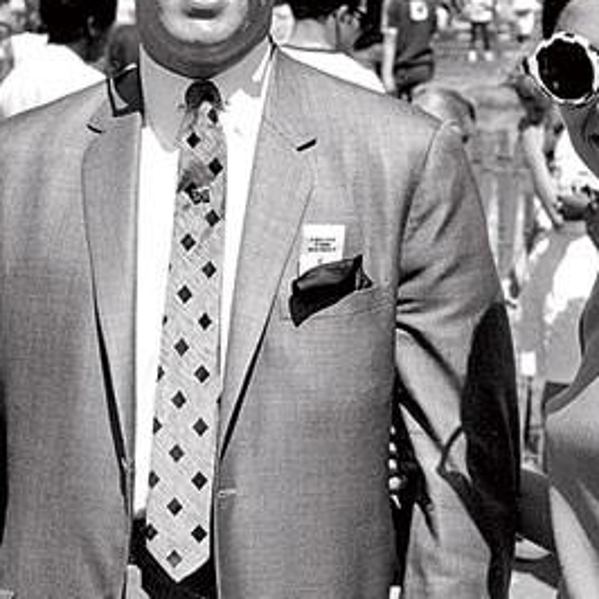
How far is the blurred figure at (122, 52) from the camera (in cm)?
731.8
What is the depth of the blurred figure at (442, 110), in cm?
754.3
